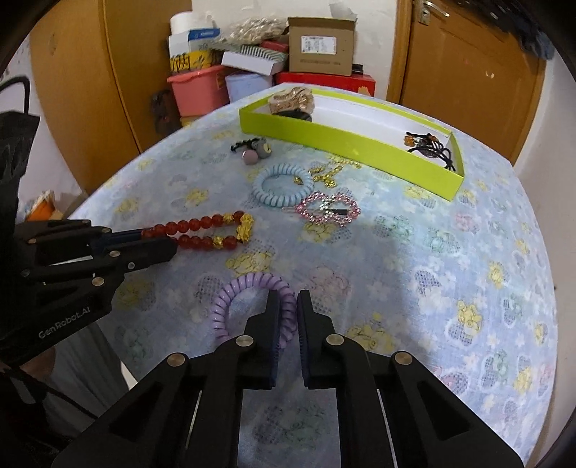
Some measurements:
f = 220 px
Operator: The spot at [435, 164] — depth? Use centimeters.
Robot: The camera sees the spot at [435, 164] at a depth of 16.9 centimeters.
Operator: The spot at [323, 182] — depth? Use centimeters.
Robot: The camera sees the spot at [323, 182] at a depth of 19.8 centimeters.
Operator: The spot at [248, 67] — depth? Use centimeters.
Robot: The camera sees the spot at [248, 67] at a depth of 61.9 centimeters.
